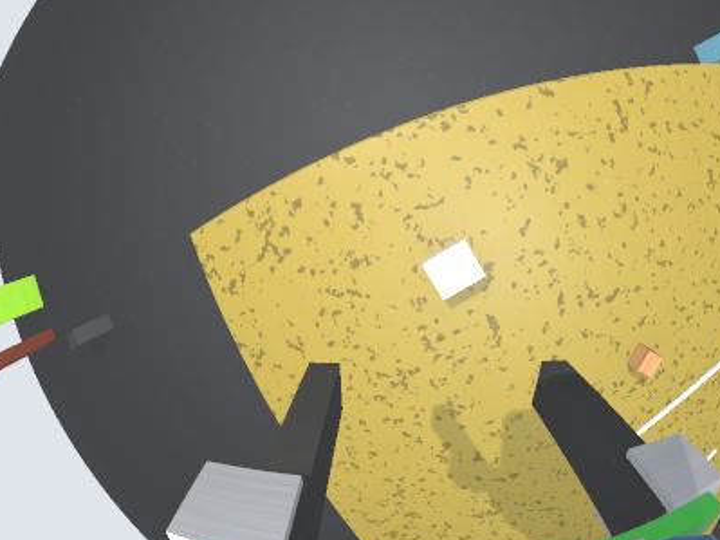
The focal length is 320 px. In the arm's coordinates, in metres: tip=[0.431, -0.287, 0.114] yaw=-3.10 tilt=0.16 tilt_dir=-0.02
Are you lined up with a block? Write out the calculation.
Block: pixel (453, 268)
Where the gripper would land: (441, 299)
Error right in the image ≈ 0.006 m
Error up in the image ≈ 0.023 m
Image right, in the arm's axes = (cos(yaw), sin(yaw)) = (cos(-3.10), sin(-3.10)) = (-0.999, -0.042)
Image up, in the arm's axes = (-sin(yaw), cos(yaw)) = (0.042, -0.999)
Move = error right × image right + error up × image up = 0.006 × (-0.999, -0.042) + 0.023 × (0.042, -0.999) = (-0.005, -0.023) m
Goal = tip + move = (0.431, -0.287) + (-0.005, -0.023) = (0.426, -0.310) m
Length of the move = √((-0.005)² + (-0.023)²) = 0.024 m
Lined up (within 0.02 m)? 0.024 ≥ 0.02, so no
